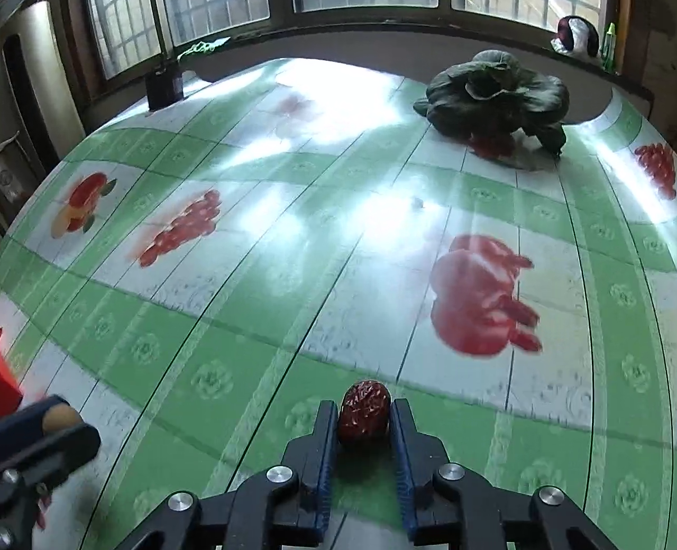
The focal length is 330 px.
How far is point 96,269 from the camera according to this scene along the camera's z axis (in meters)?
0.22

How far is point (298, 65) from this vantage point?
41.8cm

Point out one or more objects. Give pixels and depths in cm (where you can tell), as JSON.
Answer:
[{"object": "green fruit-print tablecloth", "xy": [228, 292], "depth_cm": 18.0}, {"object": "wrinkled red date", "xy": [364, 412], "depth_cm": 11.2}, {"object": "dark green leafy vegetable", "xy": [497, 94], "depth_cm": 26.7}, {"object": "brown fruit", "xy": [61, 418]}]

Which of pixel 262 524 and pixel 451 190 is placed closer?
pixel 262 524

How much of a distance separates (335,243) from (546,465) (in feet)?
0.54

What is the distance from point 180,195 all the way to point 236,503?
0.28m

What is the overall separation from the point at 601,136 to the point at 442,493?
0.46m

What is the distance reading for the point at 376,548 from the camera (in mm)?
85

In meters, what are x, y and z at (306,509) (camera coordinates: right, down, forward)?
(-0.009, 0.057, 0.065)

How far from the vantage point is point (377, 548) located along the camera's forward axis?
8.5 centimetres

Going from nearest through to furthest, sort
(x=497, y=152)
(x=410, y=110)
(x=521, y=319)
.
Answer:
(x=521, y=319) → (x=497, y=152) → (x=410, y=110)

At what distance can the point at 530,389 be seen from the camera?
0.12 meters

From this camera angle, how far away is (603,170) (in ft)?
0.85

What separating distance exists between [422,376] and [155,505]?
0.14 meters

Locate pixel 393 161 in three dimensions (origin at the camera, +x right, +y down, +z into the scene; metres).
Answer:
(0.046, -0.102, 0.274)

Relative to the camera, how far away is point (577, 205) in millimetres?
222

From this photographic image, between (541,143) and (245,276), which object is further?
(541,143)

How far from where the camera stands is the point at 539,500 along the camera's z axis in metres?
0.05
